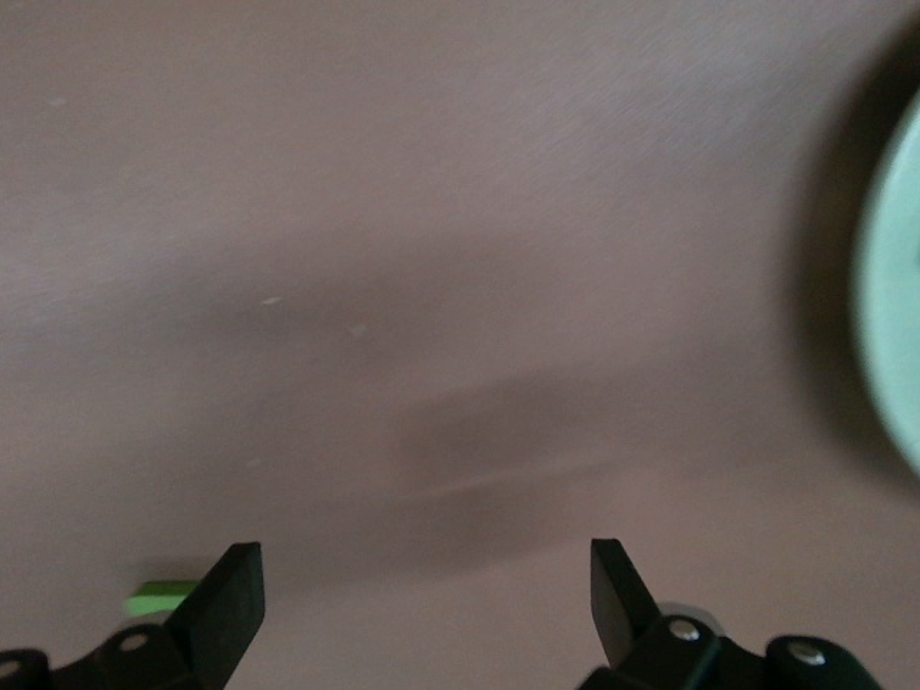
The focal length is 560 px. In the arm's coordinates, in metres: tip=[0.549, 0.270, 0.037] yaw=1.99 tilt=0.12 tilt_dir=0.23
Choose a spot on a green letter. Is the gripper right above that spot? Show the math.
Green letter: pixel (163, 592)
Going straight down, the gripper lands at: (435, 482)
Error right in the picture ≈ -0.106 m
Error up in the picture ≈ -0.043 m
Picture right, in the arm's axes = (cos(yaw), sin(yaw)) = (cos(1.99), sin(1.99)) = (-0.407, 0.913)
Picture up, in the arm's axes = (-sin(yaw), cos(yaw)) = (-0.913, -0.407)
Move = error right × picture right + error up × picture up = -0.106 × (-0.407, 0.913) + (-0.043) × (-0.913, -0.407) = (0.082, -0.079) m
New position = tip + move = (0.549, 0.270) + (0.082, -0.079) = (0.631, 0.191) m
Length of the move = √(0.082² + (-0.079)²) = 0.114 m
Lined up (within 0.02 m)? 0.114 ≥ 0.02, so no
